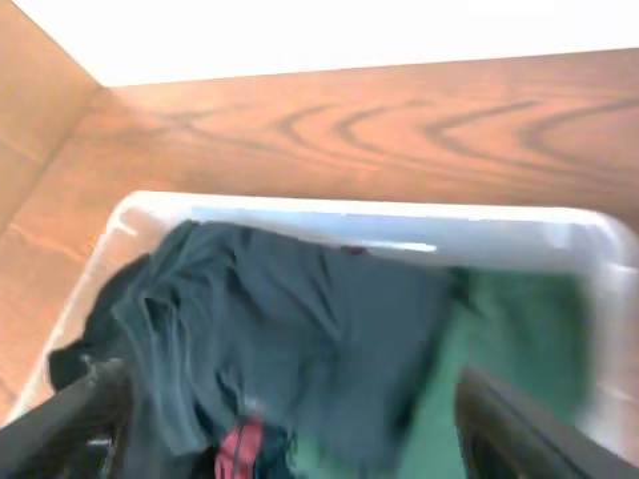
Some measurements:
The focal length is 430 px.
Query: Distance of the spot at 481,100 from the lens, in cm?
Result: 44.6 centimetres
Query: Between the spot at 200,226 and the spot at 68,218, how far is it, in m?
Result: 0.475 metres
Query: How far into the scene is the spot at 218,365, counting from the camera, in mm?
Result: 255 millimetres
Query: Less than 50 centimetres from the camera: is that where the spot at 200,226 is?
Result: yes
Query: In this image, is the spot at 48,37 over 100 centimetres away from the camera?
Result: no
